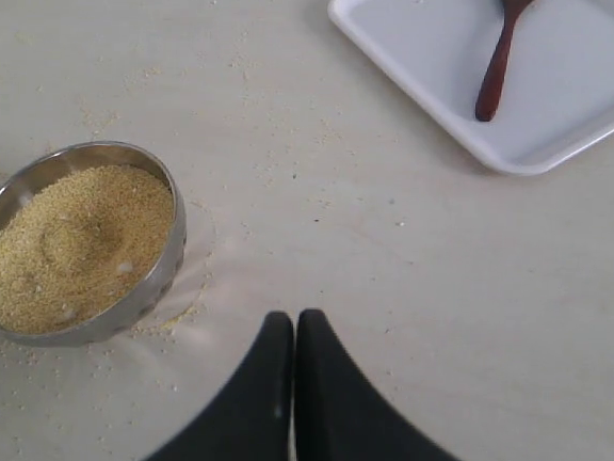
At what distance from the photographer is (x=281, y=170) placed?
391mm

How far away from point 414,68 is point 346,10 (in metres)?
0.099

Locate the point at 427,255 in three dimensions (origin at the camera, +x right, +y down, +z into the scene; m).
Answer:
(0.076, 0.016, 0.334)

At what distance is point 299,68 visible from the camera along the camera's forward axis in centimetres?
44.7

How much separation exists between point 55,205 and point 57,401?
0.415 feet

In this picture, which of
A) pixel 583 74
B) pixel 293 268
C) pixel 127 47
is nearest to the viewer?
pixel 293 268

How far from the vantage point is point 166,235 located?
0.321 metres

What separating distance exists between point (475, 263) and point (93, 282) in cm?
23.3

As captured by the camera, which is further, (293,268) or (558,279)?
(293,268)

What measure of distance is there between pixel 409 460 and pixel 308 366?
0.098 ft

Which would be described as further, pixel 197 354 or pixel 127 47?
pixel 127 47

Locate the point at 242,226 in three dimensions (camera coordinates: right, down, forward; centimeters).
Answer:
(-4.6, -0.3, 37.0)

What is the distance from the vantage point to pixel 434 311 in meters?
0.314

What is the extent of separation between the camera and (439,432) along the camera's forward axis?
0.280 metres

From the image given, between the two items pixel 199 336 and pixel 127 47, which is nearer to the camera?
pixel 199 336

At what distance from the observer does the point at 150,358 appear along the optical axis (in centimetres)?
33.2

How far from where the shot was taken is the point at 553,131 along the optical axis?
1.194 feet

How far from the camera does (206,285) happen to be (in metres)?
0.351

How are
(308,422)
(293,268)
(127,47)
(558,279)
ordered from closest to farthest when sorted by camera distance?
(308,422), (558,279), (293,268), (127,47)

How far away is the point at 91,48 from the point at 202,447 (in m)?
0.531

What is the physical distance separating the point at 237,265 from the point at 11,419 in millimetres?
165

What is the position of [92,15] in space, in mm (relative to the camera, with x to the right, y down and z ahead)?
(-226, -226, 545)

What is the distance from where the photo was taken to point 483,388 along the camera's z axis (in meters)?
0.288
